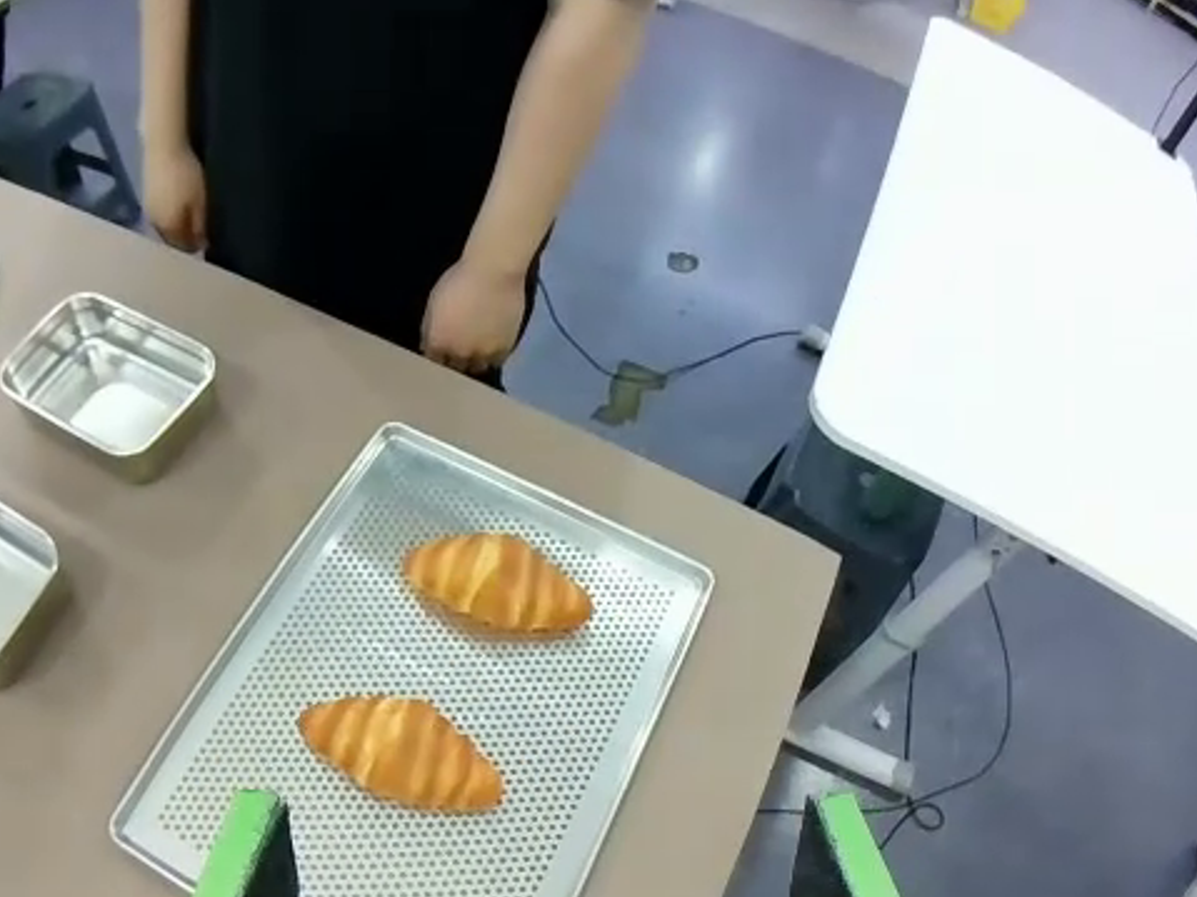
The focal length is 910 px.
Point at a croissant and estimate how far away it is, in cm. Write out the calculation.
Pixel: (396, 748)
Edges: (336, 701), (480, 809)
Span in the image = √((480 − 336)² + (809 − 701)²) = 180 px
Real span ≈ 12.3 cm
Distance from the camera = focal length × real span / span in the image = 910 × 12.3 / 180 = 62.2 cm
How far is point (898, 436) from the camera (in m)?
0.85
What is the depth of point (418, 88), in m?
0.70
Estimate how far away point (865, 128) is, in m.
2.74
